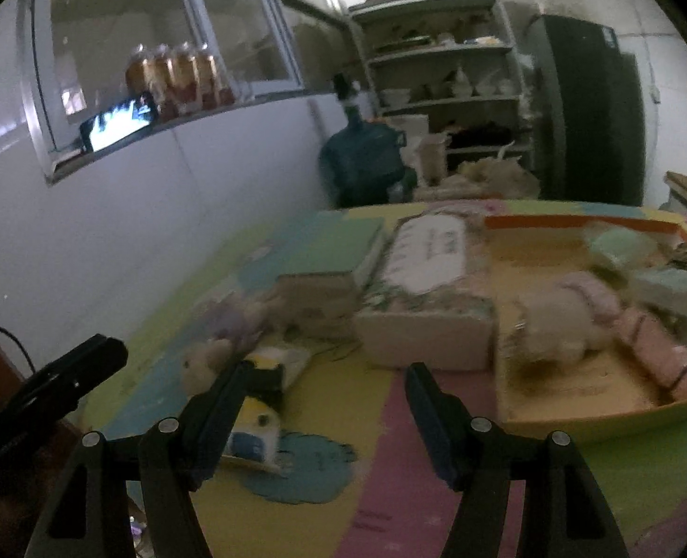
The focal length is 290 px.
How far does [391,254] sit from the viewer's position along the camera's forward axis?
0.691 feet

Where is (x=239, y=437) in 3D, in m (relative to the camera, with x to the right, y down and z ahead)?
(-0.061, 0.095, 0.147)

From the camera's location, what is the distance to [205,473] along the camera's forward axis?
5.9 centimetres

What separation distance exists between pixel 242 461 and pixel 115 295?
1.129ft

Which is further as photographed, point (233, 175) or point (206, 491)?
point (233, 175)

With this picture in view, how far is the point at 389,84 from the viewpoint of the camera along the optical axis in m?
1.709

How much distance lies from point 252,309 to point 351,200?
87.5 centimetres

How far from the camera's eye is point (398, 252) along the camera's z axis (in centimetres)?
21.0

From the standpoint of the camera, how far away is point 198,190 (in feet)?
1.586

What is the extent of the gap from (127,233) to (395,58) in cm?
184.2

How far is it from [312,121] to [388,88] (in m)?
1.225

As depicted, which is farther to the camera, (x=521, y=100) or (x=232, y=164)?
(x=521, y=100)

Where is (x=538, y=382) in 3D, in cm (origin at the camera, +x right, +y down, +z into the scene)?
(12.5, 6.3, 14.5)

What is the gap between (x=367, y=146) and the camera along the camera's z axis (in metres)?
0.895

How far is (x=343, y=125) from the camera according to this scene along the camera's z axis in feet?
3.788

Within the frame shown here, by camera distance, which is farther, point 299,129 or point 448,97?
point 448,97

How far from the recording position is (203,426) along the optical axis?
0.068 meters
